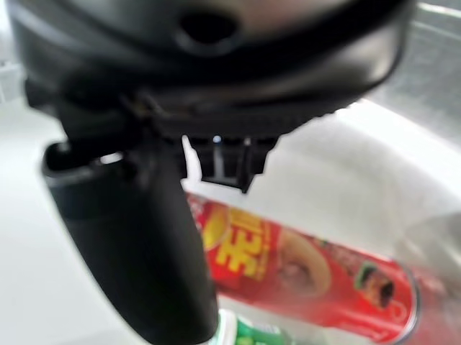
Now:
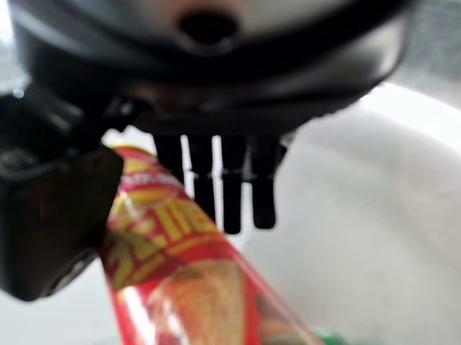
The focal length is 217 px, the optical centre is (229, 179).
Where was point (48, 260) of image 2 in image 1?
moved
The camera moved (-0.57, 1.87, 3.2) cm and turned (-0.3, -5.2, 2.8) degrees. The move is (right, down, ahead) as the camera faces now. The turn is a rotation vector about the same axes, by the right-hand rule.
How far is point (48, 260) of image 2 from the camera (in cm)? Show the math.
Same point in image 1: it moved, so can't triangulate
Estimated depth ≈ 7.2 cm
